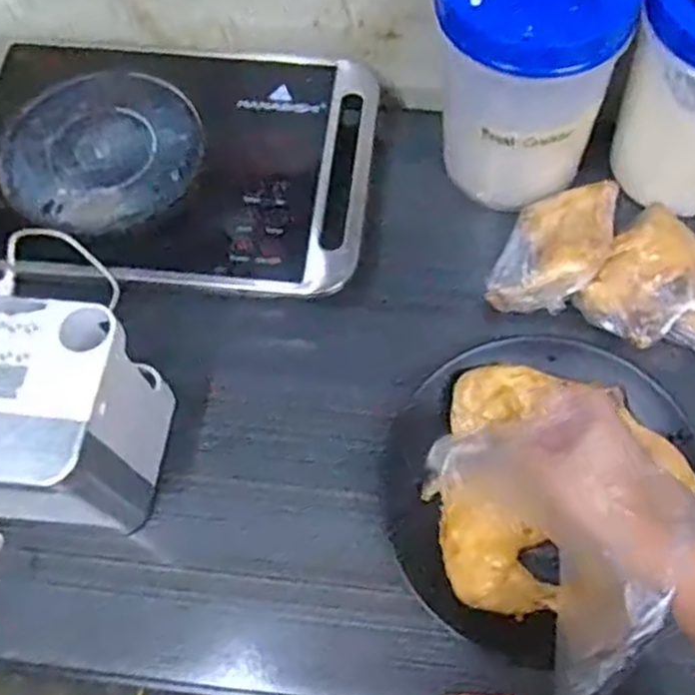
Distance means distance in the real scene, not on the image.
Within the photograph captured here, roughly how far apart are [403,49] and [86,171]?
13.60 inches

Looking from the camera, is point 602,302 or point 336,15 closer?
point 602,302

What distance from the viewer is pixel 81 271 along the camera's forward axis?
715 mm

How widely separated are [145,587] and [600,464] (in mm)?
396

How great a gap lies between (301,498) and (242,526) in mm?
56

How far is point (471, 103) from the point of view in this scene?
2.312 ft

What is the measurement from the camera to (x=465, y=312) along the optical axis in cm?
74.4

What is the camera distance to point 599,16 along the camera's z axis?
0.59 metres

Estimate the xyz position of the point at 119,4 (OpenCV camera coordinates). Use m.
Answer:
(-0.237, -0.361, 0.828)

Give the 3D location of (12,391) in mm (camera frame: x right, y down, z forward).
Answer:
(-232, 31, 558)

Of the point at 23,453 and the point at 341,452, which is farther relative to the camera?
the point at 341,452

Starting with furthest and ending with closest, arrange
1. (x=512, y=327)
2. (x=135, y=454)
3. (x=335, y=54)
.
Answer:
(x=335, y=54) > (x=512, y=327) > (x=135, y=454)

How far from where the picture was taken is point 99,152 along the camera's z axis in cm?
77.4

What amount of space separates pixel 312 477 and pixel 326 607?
108mm

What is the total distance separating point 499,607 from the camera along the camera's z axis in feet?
1.88

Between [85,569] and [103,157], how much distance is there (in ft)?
1.28

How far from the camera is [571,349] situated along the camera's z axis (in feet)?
2.25

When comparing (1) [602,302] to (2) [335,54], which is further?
(2) [335,54]

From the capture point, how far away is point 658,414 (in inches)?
25.62

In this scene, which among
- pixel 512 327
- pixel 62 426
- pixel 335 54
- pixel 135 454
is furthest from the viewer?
pixel 335 54

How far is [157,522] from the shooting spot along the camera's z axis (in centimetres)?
67.9

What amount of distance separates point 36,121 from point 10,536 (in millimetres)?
401

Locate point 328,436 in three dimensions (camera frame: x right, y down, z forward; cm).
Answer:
(-1.6, 7.9, 68.3)
